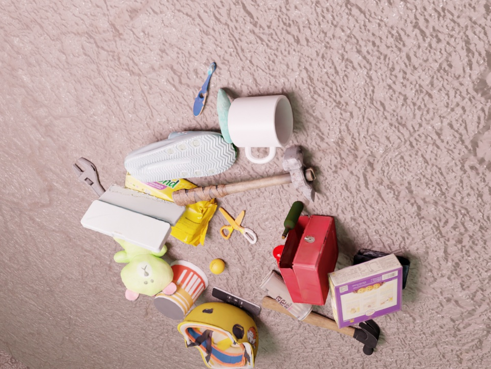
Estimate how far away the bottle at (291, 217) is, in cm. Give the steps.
Edges: (300, 201), (282, 239)
True size across the view ≈ 8.7 cm
Size in the image = √((300 - 282)² + (239 - 201)²) = 42 px
Focal length ≈ 470 px
Depth = focal length · true size / size in the image = 470 · 8.7 / 42 = 97.4 cm
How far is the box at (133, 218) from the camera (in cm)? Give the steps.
Edges: (92, 202), (171, 230)
True size across the view ≈ 18.4 cm
Size in the image = √((171 - 92)² + (230 - 202)²) = 84 px
Depth = focal length · true size / size in the image = 470 · 18.4 / 84 = 103.0 cm
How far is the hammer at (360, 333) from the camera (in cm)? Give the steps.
Edges: (266, 295), (376, 345)
True size across the view ≈ 31.2 cm
Size in the image = √((376 - 266)² + (345 - 295)²) = 121 px
Depth = focal length · true size / size in the image = 470 · 31.2 / 121 = 121.2 cm
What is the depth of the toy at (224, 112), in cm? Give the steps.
Edges: (223, 89), (225, 140)
True size across the view ≈ 9.7 cm
Size in the image = √((225 - 223)² + (140 - 89)²) = 51 px
Depth = focal length · true size / size in the image = 470 · 9.7 / 51 = 89.4 cm
